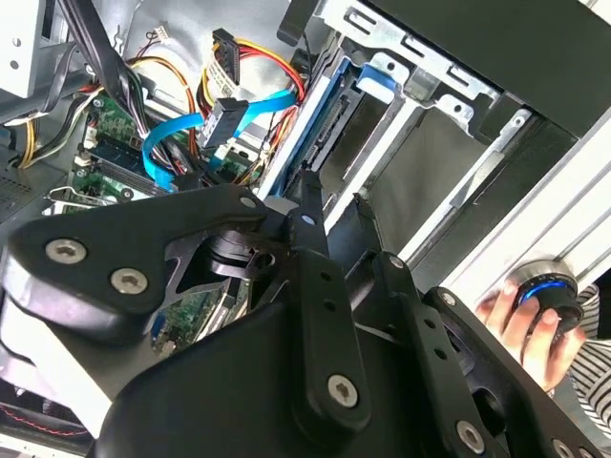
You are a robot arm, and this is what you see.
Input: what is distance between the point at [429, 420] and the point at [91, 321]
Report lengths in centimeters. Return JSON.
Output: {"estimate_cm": 6.1}
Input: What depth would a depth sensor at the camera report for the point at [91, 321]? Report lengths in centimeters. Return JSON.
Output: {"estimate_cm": 6.2}
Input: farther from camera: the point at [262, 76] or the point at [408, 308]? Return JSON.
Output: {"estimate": "point at [262, 76]"}
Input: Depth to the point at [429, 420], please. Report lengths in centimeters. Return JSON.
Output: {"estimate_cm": 6.8}
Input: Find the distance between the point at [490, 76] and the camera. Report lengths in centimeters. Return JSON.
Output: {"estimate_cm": 14.5}
